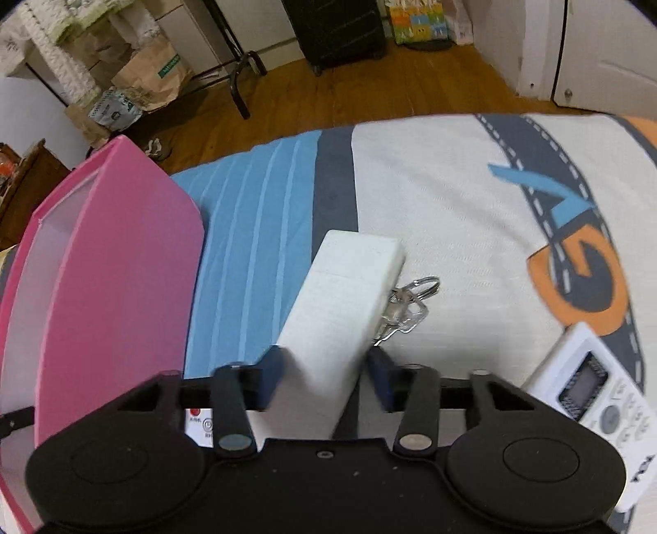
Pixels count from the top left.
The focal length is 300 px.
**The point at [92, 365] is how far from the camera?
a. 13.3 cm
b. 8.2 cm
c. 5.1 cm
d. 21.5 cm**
a

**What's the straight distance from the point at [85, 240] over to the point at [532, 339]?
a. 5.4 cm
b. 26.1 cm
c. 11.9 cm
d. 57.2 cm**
b

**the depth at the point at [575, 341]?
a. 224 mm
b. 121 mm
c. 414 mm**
b

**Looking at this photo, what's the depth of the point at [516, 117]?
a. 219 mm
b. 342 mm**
a

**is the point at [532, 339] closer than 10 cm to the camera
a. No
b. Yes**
a

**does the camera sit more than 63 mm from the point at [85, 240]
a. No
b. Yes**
b

